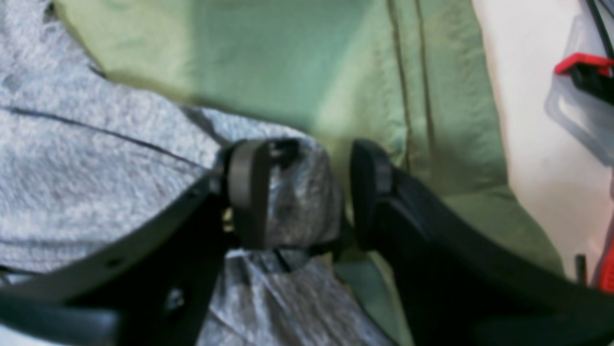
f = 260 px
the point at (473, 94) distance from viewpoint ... 0.15 meters
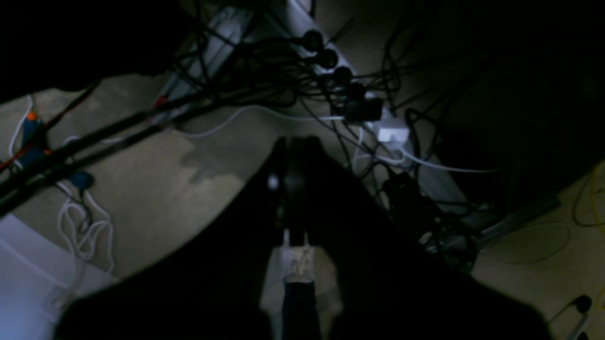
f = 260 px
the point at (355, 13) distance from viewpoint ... 0.22 meters
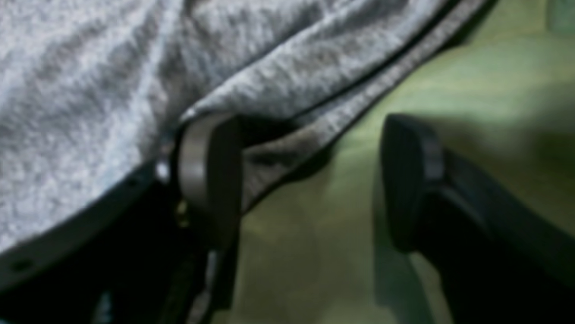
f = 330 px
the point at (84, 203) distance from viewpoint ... 0.13 meters
